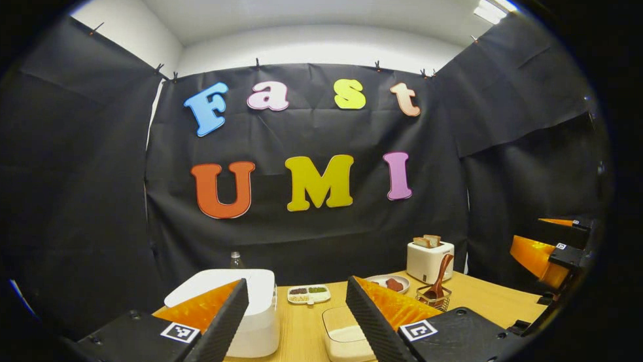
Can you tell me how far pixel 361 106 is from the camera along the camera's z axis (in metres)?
1.11

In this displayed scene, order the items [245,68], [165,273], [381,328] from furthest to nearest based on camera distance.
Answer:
1. [245,68]
2. [165,273]
3. [381,328]

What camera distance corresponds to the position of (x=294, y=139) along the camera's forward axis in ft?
3.40

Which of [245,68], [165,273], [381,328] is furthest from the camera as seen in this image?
[245,68]

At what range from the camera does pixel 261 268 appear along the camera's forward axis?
0.93 meters

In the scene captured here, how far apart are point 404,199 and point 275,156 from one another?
746 mm

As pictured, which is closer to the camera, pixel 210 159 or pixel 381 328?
pixel 381 328

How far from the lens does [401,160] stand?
43.91 inches

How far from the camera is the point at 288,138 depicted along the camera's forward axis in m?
1.03

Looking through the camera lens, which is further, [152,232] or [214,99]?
[214,99]

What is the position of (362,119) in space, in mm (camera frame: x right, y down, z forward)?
(231, -384, 1094)

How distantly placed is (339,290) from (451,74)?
153.1 centimetres

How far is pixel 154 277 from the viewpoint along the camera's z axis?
71.0 centimetres

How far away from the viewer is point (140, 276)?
2.023 feet

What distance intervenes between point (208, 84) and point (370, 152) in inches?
41.29

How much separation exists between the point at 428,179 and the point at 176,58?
1.98m

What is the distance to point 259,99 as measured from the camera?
40.75 inches

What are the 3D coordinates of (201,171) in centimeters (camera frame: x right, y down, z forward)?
(-60.0, -5.9, 93.1)

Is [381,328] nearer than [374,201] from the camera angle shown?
Yes

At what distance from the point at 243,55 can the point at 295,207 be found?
1.18 meters

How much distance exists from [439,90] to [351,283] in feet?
4.86

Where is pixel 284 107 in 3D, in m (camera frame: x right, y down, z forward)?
(-0.190, -0.450, 1.052)

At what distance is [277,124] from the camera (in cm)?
103.3
